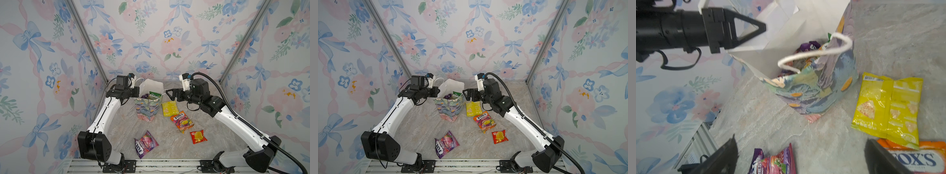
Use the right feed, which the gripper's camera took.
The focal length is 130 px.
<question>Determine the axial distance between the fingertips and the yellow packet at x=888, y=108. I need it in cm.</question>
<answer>17.4</answer>
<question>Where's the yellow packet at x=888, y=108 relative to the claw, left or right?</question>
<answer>right</answer>
